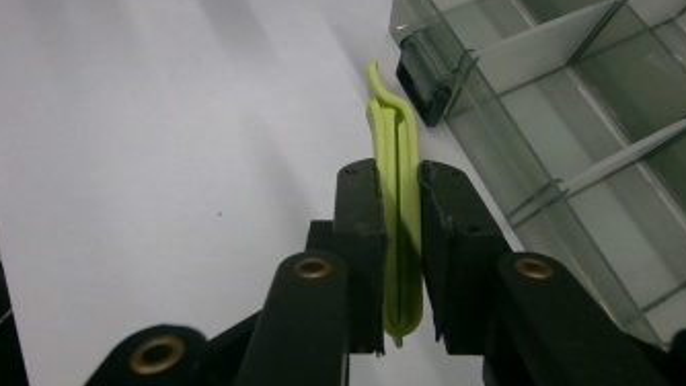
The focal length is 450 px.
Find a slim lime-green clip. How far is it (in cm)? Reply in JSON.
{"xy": [395, 196], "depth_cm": 9.8}
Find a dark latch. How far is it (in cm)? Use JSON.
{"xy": [424, 83], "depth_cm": 15.5}
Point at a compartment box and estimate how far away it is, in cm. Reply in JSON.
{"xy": [633, 122], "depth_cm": 17.1}
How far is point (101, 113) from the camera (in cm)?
17.4
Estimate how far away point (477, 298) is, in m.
0.077
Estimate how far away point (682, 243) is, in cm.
16.4
